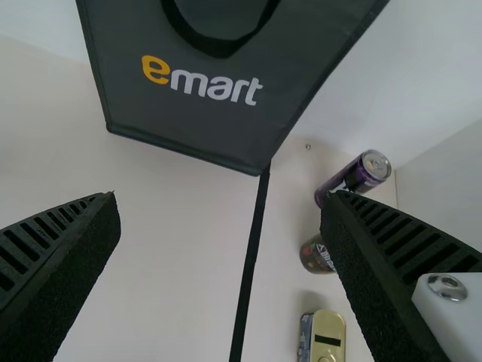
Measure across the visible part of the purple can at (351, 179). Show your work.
True size: about 15.3 cm
Edge pixels: (316, 200), (387, 159)
Apparent size = sqrt((387 - 316)^2 + (200 - 159)^2) = 82 px
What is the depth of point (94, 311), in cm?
40.2
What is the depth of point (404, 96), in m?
0.512
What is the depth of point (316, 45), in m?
0.312
